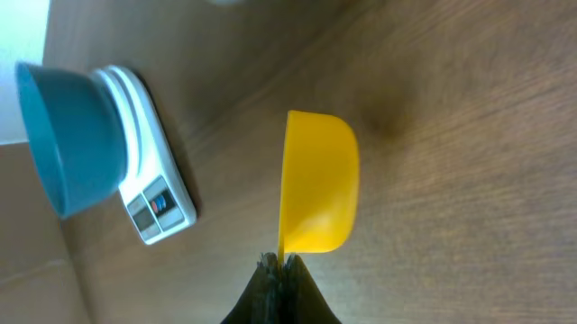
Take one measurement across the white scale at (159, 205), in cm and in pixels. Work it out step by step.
True size ≈ 20.7 cm
Opposite edges: (104, 69), (171, 235)
Apparent size = √((171 - 104)² + (235 - 69)²) = 179 px
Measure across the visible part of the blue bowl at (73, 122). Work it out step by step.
True size ≈ 14.0 cm
Opposite edges: (59, 70), (92, 204)
Apparent size = √((92 - 59)² + (204 - 70)²) = 138 px
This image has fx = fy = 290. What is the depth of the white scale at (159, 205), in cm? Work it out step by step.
Distance from the camera = focal length · true size / apparent size = 290 · 20.7 / 179 = 33.5 cm
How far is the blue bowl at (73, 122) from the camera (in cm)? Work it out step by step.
Distance from the camera = focal length · true size / apparent size = 290 · 14.0 / 138 = 29.4 cm
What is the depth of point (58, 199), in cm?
35.5
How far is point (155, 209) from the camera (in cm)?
35.1
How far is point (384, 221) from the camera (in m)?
0.175
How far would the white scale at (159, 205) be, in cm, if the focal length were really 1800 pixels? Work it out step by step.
Distance from the camera = focal length · true size / apparent size = 1800 · 20.7 / 179 = 208.2 cm
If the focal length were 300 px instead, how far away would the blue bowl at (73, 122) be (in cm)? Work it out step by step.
Distance from the camera = focal length · true size / apparent size = 300 · 14.0 / 138 = 30.4 cm
